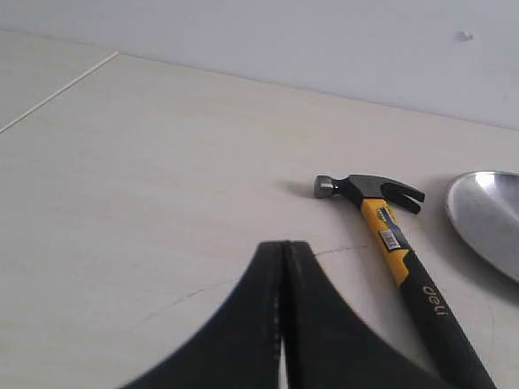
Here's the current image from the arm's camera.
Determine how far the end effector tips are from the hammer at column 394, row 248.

around 0.285 m

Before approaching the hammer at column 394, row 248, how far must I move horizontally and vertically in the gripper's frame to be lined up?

right 0.097 m, then down 0.138 m

